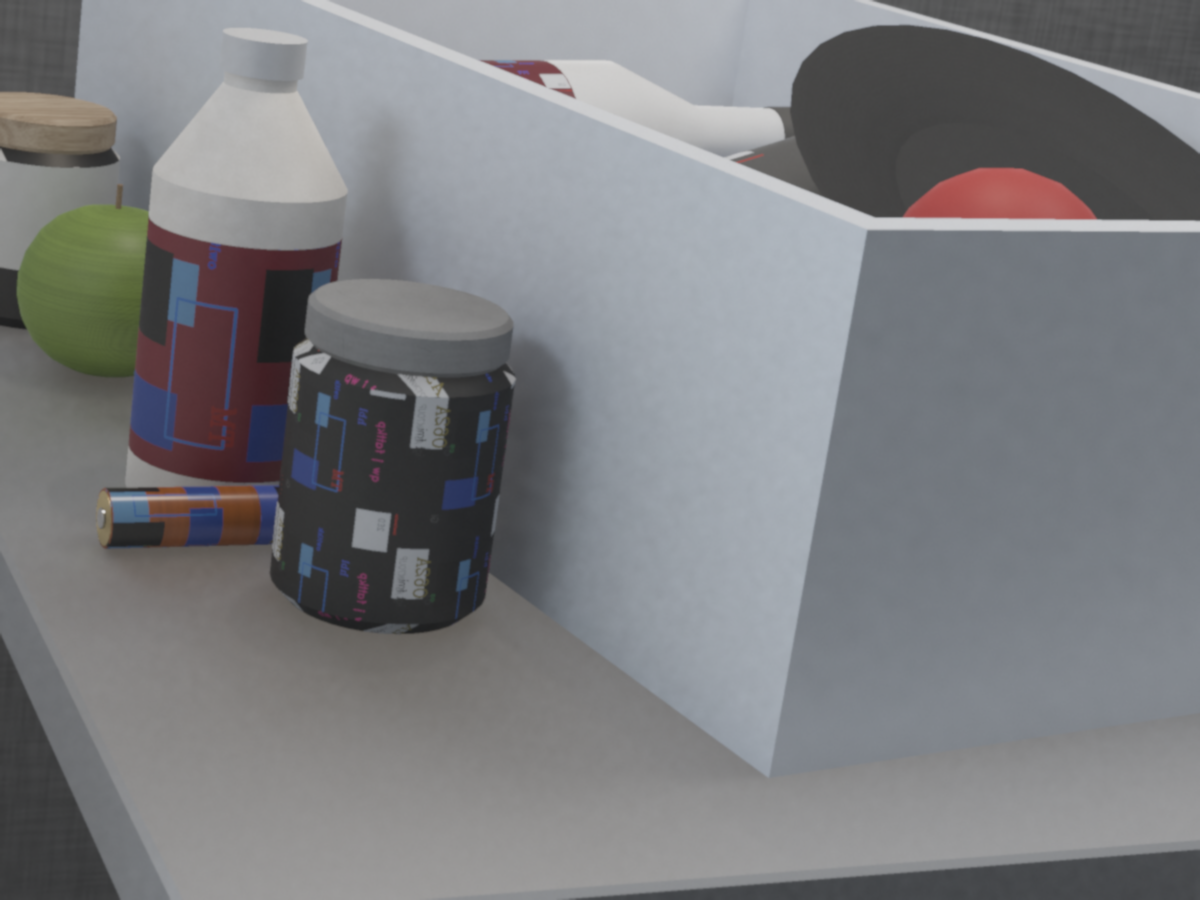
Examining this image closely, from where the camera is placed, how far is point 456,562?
782 millimetres

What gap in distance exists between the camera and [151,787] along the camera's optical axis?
2.152 ft

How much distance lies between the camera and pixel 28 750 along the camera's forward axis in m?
1.535

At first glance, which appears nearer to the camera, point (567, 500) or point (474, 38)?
point (567, 500)

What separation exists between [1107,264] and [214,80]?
1.487 feet

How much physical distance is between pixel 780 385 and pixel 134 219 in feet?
1.260

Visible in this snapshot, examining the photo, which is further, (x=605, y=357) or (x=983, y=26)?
(x=983, y=26)

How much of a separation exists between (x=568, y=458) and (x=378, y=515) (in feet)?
0.245

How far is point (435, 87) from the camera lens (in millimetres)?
870

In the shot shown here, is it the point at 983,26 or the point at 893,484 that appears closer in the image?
the point at 893,484

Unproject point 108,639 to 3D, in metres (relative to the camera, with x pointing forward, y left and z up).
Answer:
(0.748, 0.154, -0.059)

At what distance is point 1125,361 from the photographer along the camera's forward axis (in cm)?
74.4

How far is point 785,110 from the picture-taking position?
1208 mm

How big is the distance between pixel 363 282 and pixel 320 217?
5.4 centimetres

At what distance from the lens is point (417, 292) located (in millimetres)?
800

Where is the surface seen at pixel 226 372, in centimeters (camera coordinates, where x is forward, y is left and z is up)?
(84.7, 13.2, 2.7)

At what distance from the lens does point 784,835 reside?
684 mm
